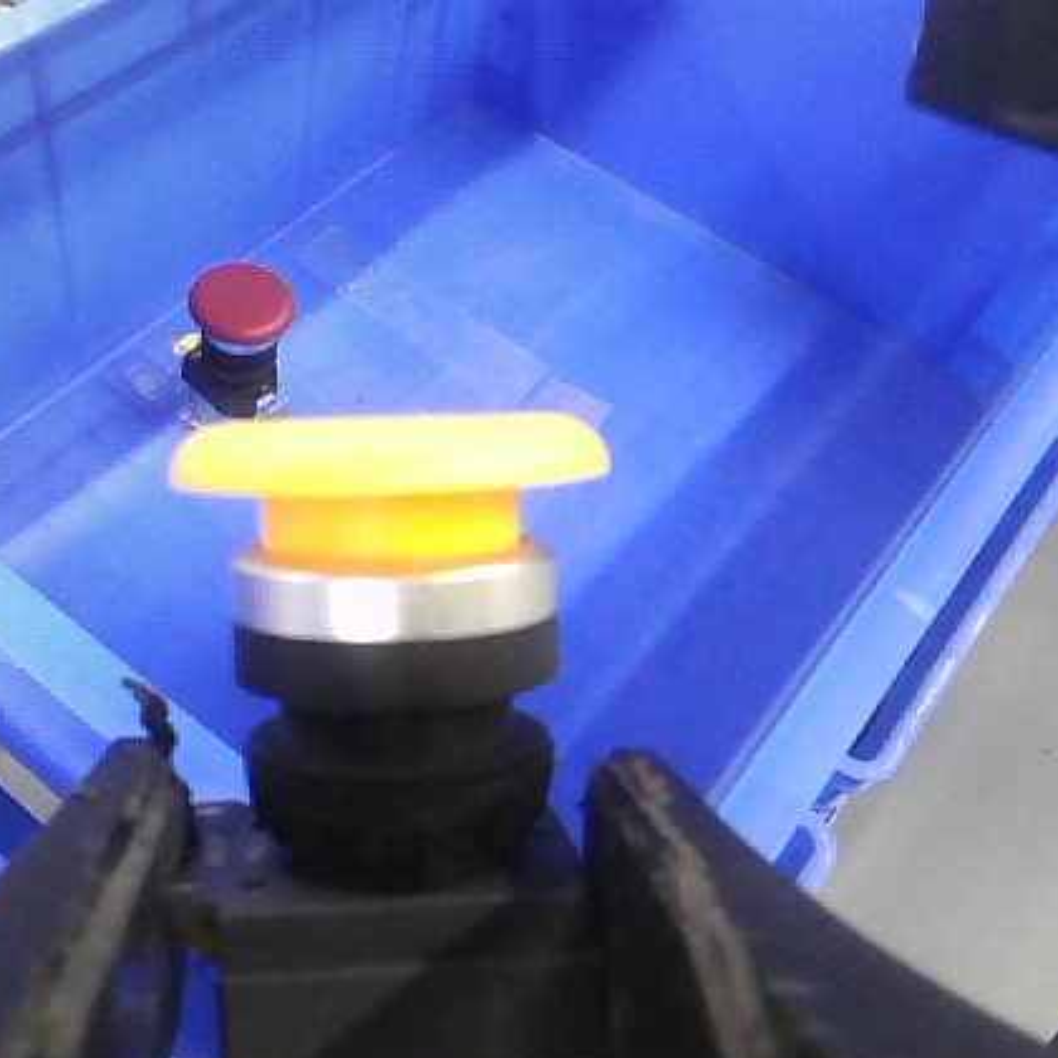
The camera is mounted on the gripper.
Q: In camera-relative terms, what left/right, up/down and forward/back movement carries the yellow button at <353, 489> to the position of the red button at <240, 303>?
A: left by 4.7 cm; up by 8.4 cm; forward by 35.2 cm
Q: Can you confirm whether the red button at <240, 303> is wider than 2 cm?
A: yes
